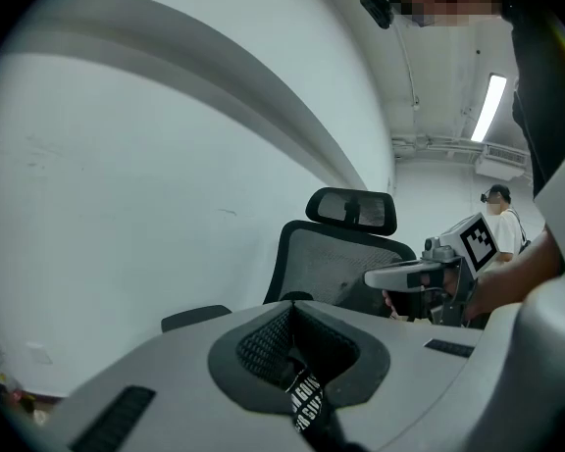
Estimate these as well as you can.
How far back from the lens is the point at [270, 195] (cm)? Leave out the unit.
66.1
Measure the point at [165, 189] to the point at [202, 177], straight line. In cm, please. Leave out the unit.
12.2
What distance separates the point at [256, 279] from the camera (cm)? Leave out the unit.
68.6
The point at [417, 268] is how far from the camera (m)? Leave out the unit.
0.140
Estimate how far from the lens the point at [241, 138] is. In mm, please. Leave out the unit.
506
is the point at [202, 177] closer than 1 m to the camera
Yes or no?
yes
